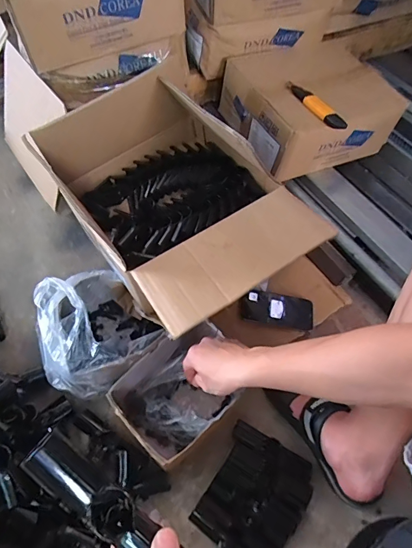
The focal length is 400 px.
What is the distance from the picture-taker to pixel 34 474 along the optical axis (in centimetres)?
27.1

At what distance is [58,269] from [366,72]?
2.866 ft

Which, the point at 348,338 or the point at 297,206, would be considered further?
the point at 297,206

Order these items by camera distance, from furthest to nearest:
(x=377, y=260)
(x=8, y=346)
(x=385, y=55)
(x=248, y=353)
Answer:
(x=385, y=55)
(x=377, y=260)
(x=8, y=346)
(x=248, y=353)

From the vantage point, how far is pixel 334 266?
0.862 m

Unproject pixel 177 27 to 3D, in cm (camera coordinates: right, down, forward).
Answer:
(-6.0, -52.5, 82.4)

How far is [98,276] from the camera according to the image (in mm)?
755

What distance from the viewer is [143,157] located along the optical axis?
33.01 inches

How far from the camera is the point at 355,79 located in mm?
991

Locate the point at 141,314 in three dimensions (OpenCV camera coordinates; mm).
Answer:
(-120, 75, 744)

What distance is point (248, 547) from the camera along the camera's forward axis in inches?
23.40

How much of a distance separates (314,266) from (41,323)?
0.560 m

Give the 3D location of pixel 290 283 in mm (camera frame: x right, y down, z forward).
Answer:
(181, 20, 871)

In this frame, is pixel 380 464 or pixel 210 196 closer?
pixel 380 464

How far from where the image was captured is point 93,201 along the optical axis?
31.72 inches

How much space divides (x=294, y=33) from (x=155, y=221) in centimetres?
60.6

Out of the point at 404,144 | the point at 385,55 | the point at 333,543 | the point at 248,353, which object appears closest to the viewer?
the point at 248,353

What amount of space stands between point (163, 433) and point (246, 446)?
134 millimetres

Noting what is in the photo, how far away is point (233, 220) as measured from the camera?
658 mm

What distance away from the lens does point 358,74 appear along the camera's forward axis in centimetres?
98.7

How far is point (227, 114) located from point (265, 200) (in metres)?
0.393

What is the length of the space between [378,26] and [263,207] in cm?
89.6

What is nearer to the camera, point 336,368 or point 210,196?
point 336,368
